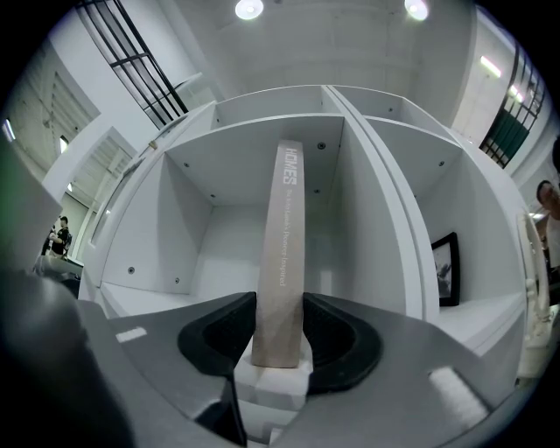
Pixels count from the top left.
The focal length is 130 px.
- Tell me the distance from the viewpoint to the book seen at (283,262).
- Roughly 111 millimetres from the viewpoint.
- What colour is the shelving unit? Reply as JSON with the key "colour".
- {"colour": "white"}
- What distance separates pixel (326,271) from the camera?
- That's 295 millimetres.
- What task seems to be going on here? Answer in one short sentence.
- A gripper seems to be putting a book into a shelf compartment or taking it out.
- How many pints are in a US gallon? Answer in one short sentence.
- There are 8 pints in a US gallon.
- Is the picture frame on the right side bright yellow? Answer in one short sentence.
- No, the picture frame on the right is black.
